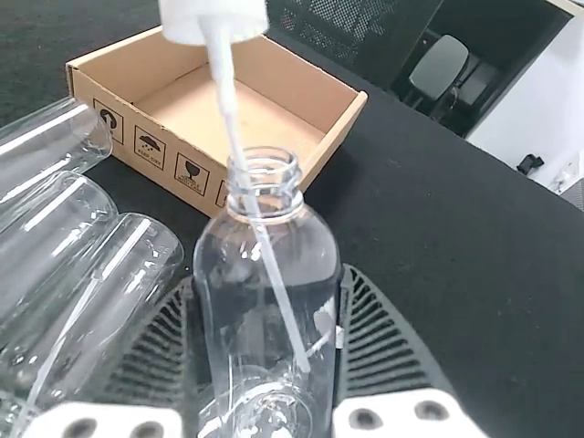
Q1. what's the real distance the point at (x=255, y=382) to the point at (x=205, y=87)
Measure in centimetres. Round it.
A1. 28

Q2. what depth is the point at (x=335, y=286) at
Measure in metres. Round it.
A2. 0.11

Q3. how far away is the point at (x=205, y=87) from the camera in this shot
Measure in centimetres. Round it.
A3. 34

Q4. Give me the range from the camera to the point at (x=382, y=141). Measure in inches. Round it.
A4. 14

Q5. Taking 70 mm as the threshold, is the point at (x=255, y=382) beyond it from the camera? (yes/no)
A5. Yes

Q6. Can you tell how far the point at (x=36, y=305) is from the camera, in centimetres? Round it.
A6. 18

